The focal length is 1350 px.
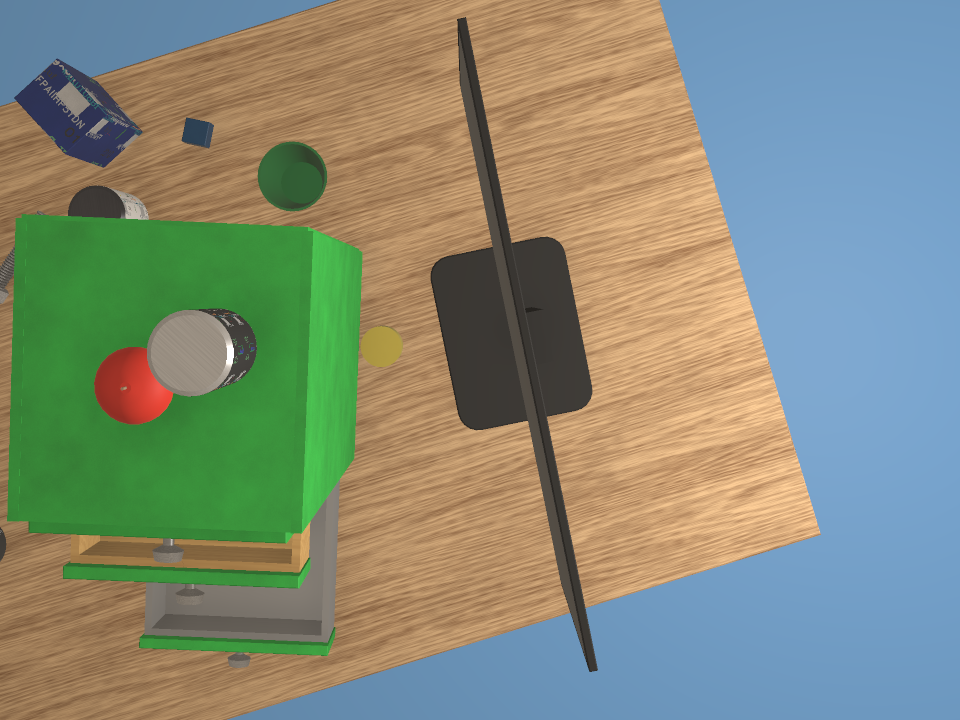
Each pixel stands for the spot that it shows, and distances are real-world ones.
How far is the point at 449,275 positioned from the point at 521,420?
201mm

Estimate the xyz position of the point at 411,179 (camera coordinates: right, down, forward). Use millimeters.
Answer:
(-85, -223, 1675)

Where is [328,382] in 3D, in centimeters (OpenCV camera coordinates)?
(-14.9, 2.2, 132.7)

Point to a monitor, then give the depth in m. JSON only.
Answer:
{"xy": [490, 341], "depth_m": 1.676}

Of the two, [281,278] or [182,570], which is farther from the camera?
[182,570]

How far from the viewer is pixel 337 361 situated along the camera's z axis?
1411 millimetres

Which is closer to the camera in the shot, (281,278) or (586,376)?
(281,278)

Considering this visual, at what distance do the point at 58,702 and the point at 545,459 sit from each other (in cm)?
83.4

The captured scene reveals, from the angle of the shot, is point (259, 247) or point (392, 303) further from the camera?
point (392, 303)

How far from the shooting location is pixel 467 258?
5.481 ft

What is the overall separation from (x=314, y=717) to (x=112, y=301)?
5.113ft

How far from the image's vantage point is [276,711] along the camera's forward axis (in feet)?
8.29

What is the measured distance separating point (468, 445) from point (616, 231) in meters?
0.32

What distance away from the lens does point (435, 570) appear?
66.88 inches

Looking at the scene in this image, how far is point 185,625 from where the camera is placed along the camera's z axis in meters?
1.63

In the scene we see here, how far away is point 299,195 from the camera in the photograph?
1671 mm

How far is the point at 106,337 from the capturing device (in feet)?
3.76

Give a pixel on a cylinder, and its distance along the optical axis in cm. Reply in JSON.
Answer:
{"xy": [381, 346], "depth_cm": 164.7}

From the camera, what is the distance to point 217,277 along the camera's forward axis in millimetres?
1145
